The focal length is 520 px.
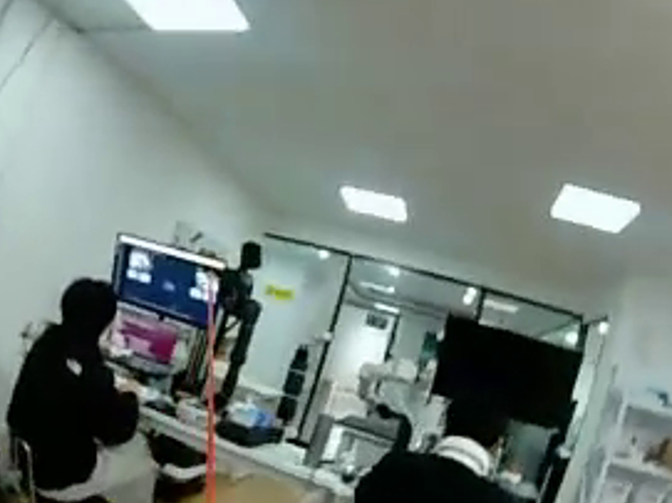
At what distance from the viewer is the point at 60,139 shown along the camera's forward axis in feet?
9.26

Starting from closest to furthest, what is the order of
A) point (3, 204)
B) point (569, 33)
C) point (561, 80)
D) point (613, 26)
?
1. point (613, 26)
2. point (569, 33)
3. point (561, 80)
4. point (3, 204)

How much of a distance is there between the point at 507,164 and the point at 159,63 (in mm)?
2328

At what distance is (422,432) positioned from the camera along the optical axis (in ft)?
9.38

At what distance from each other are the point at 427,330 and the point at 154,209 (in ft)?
9.77

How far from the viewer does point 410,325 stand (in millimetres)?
5345

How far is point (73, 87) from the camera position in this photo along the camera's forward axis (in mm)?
2841

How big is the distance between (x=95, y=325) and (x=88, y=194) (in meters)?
1.78

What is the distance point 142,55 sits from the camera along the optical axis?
2.99m

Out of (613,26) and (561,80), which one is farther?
(561,80)

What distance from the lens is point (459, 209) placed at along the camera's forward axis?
4396 mm

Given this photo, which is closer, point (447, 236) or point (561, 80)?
point (561, 80)

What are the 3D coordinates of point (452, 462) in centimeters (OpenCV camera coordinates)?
(33.3, 54.4, 129.7)

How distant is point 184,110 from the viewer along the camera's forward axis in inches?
150.10

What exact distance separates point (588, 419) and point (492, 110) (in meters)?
3.15

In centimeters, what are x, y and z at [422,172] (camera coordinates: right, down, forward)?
(66.7, -59.4, 388.9)

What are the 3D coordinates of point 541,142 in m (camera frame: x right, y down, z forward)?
(1.234, -0.643, 2.877)

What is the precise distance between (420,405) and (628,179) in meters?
1.90

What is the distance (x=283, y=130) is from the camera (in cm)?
377.6

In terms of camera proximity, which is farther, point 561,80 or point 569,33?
point 561,80

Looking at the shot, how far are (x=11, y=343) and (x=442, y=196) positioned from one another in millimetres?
3372

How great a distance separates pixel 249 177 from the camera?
5068 millimetres

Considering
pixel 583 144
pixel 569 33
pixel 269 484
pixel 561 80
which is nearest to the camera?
pixel 569 33
